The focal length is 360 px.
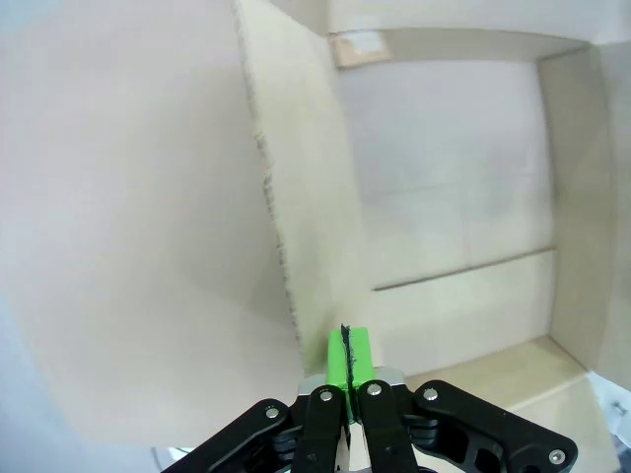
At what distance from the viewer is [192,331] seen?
37.6 cm

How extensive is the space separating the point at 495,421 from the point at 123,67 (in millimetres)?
390

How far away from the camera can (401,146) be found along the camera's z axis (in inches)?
12.91

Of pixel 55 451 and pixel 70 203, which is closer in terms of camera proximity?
pixel 70 203

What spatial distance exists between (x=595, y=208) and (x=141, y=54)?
481 millimetres

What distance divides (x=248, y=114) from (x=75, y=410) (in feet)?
1.620

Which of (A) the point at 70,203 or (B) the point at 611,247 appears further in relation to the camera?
(A) the point at 70,203

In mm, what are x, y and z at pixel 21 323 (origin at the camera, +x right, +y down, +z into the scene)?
(-409, 118, 372)

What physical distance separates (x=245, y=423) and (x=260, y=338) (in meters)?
0.297

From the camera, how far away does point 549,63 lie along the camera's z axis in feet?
0.956

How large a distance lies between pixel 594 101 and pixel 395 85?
0.662ft

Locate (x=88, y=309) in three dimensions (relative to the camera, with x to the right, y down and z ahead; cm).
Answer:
(-27.0, 8.5, 36.6)

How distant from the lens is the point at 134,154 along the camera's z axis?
0.320 m

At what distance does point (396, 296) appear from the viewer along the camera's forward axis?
370 mm

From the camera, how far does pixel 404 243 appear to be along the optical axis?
35.5cm

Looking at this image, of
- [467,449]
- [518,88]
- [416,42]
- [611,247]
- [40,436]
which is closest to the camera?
[467,449]

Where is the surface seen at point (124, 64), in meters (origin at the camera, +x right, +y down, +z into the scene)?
(-0.188, -0.175, 0.293)

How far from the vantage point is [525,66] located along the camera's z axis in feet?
1.009

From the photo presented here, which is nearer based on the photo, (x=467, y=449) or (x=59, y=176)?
(x=467, y=449)

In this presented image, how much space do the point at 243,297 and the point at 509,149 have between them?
0.323 meters

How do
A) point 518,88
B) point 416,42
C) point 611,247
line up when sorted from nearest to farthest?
point 416,42 → point 611,247 → point 518,88

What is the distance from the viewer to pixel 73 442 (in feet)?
1.440

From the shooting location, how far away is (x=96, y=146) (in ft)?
1.033
